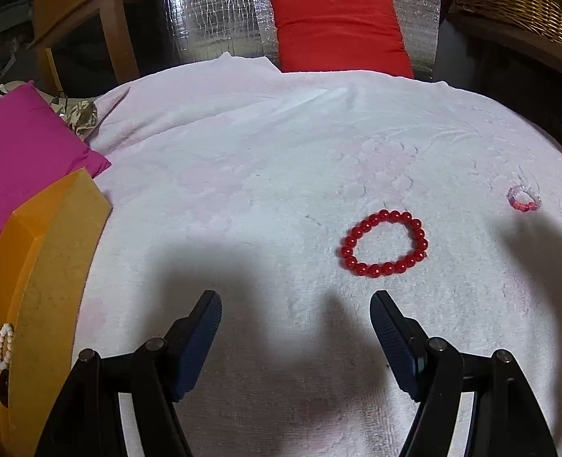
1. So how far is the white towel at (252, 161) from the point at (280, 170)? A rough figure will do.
~37 millimeters
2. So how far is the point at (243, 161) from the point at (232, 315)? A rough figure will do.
~174 millimeters
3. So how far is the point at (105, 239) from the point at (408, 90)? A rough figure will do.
~559 millimeters
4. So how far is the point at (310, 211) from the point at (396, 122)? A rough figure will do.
~210 millimeters
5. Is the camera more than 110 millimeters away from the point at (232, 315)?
yes
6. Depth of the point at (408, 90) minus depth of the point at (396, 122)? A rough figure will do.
~108 millimeters
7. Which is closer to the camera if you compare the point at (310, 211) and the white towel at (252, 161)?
the point at (310, 211)
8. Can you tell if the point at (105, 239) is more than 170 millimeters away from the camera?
yes
